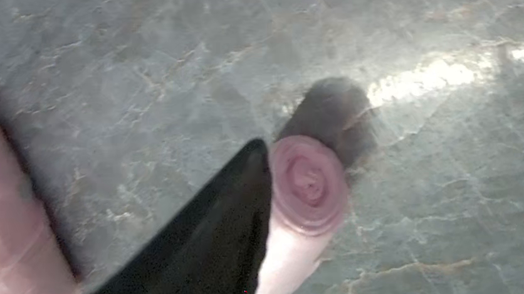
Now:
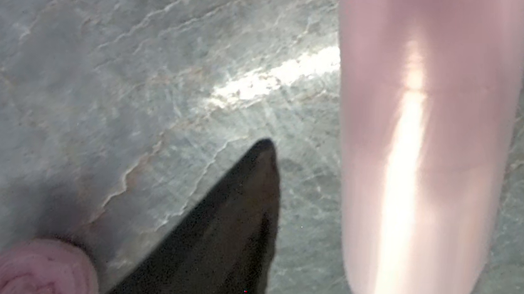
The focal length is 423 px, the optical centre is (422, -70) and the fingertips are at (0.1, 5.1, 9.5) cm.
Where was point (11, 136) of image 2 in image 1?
[310, 49]
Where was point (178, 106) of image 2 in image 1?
[442, 38]
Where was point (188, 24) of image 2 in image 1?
out of view
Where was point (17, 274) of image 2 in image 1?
[300, 155]
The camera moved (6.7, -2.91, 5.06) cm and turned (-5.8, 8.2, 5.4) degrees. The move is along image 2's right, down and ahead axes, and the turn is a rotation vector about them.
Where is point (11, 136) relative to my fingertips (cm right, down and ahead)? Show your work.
Match in image 1: (310, 49)
Lens distortion: small
Without the rotation = (310, 49) rotated by (5.8, -8.2, -5.4) degrees = (256, 21)
Parallax in x = 256 - 11 = 245 px
Pixels from centre = 256 - 422 = -166 px
Depth = (focal length * move right - pixels from centre * move ahead) / parallax = (423 * 6.7 - (-166) * 5.06) / 245 = (2834.1 - (-839.96)) / 245 = 3674.06 / 245 = 15.0 cm
Right of the camera ≈ -14.7 cm
Down from the camera ≈ 6.9 cm
From the fingertips = (right, down, depth) - fingertips = (-14.7, 6.9, 15.0) - (0.1, 5.1, 9.5) = (-14.8, 1.8, 5.5) cm
Would closing now pinch that exact spot? no
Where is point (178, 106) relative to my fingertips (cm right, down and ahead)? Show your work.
Match in image 1: (442, 38)
Lens distortion: small
Without the rotation = (442, 38) rotated by (5.8, -8.2, -5.4) degrees = (389, -6)
Parallax in x = 389 - 178 = 211 px
Pixels from centre = 389 - 422 = -33 px
Depth = (focal length * move right - pixels from centre * move ahead) / parallax = (423 * 6.7 - (-33) * 5.06) / 211 = (2834.1 - (-166.98)) / 211 = 3001.08 / 211 = 14.2 cm
Right of the camera ≈ -8.2 cm
Down from the camera ≈ 5.5 cm
From the fingertips = (right, down, depth) - fingertips = (-8.2, 5.5, 14.2) - (0.1, 5.1, 9.5) = (-8.3, 0.4, 4.7) cm
Would closing now pinch that exact spot? no
